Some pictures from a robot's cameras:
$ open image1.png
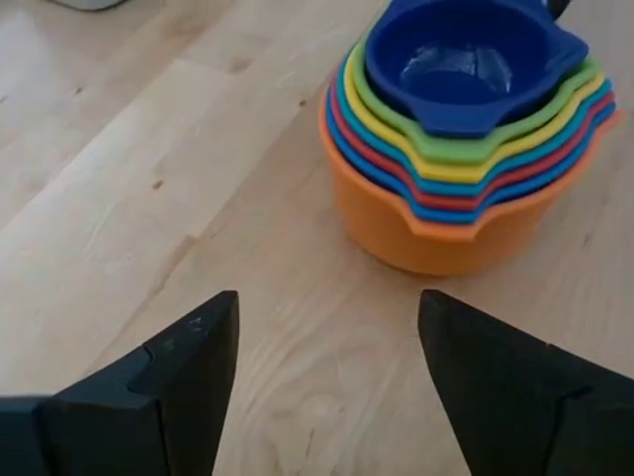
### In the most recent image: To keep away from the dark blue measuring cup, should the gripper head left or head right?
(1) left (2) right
1

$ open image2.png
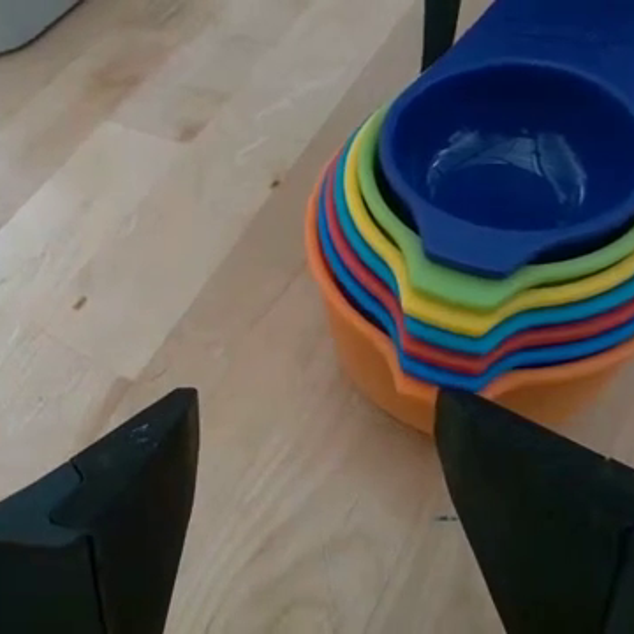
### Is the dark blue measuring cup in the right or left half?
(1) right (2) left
1

